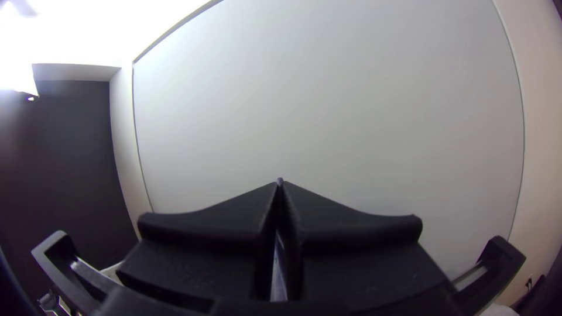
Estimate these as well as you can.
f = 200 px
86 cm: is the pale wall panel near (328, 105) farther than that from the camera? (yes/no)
no
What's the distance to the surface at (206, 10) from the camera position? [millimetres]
The camera is 711 mm from the surface at (206, 10).
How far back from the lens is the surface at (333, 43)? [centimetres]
Approximately 53.5 cm.
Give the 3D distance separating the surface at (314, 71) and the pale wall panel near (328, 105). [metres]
The distance is about 0.110 m.
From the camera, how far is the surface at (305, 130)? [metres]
Maybe 0.596 m.
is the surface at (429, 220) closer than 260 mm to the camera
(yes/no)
no
